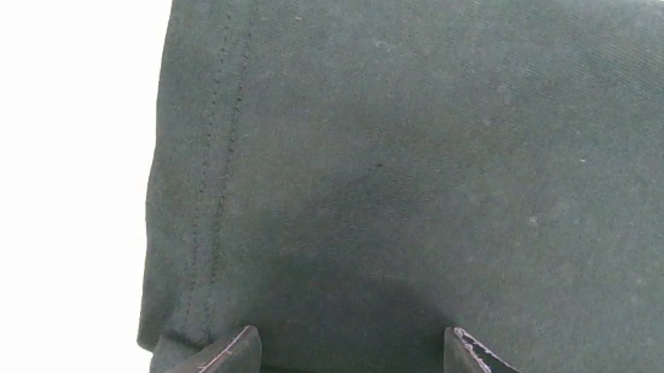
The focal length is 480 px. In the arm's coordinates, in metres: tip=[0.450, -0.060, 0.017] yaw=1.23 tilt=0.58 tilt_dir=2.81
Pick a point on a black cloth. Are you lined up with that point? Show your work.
Black cloth: pixel (409, 150)
Spot straight below the gripper: (349, 335)
Error right in the image: about 0.017 m
Error up in the image: about 0.057 m
Image right, in the arm's axes = (cos(yaw), sin(yaw)) = (cos(1.23), sin(1.23)) = (0.334, 0.942)
Image up, in the arm's axes = (-sin(yaw), cos(yaw)) = (-0.942, 0.334)
Move = error right * image right + error up * image up = 0.017 * (0.334, 0.942) + 0.057 * (-0.942, 0.334) = (-0.048, 0.035) m
Goal = tip + move = (0.450, -0.060) + (-0.048, 0.035) = (0.402, -0.025) m
Distance to move = sqrt((-0.048)^2 + 0.035^2) = 0.059 m
Lined up (within 0.02 m)? 0.059 >= 0.02, so no
